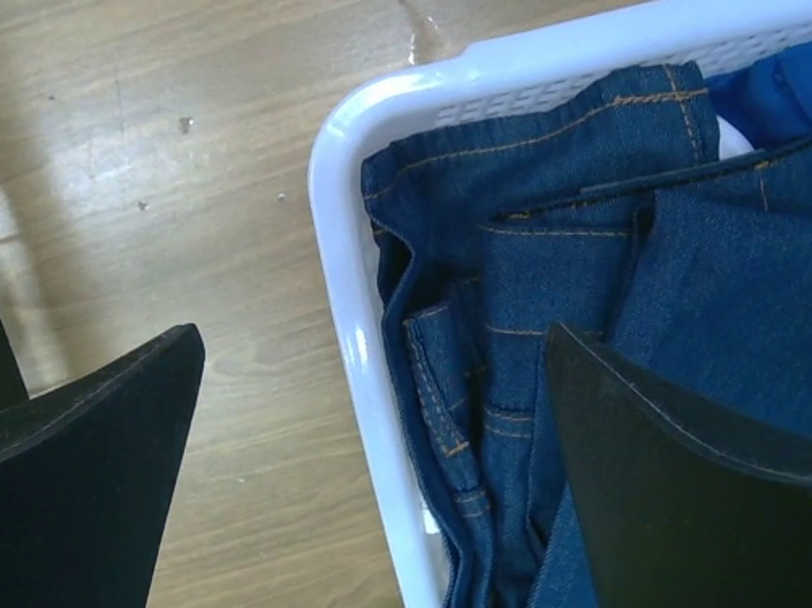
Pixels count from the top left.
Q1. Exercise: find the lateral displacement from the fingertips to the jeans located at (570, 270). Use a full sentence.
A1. Centering the tool tip on the jeans located at (570, 270) calls for a sideways translation of 6.9 cm to the right.

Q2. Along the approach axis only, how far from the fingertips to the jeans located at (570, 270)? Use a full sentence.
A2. Along the gripper's pointing direction, the jeans located at (570, 270) lies ahead of the fingertips by 6.2 cm.

